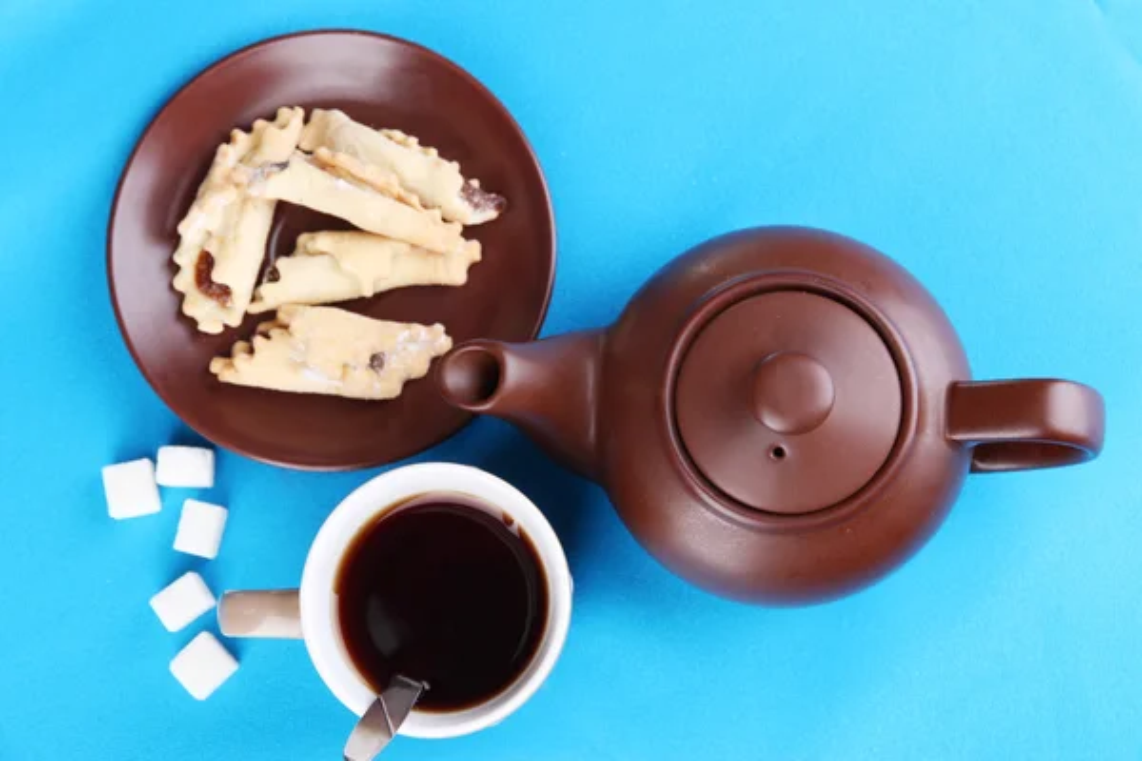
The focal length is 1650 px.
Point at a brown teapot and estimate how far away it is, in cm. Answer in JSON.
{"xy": [773, 411], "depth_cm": 48.1}
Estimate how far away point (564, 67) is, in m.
0.661
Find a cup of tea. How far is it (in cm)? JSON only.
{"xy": [425, 596], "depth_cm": 59.5}
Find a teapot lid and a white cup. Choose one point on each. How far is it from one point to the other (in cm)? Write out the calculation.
Teapot lid: at (788, 402), depth ~ 47.9 cm
White cup: at (322, 592), depth ~ 57.2 cm
Offset across the image ~ 16.4 cm
Depth offset = 57.2 - 47.9 = 9.3 cm
Total distance = sqrt(offset across the image**2 + depth offset**2) = sqrt(16.4**2 + 9.3**2) = 18.9 cm
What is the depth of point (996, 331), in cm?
65.3
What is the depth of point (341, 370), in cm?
61.4
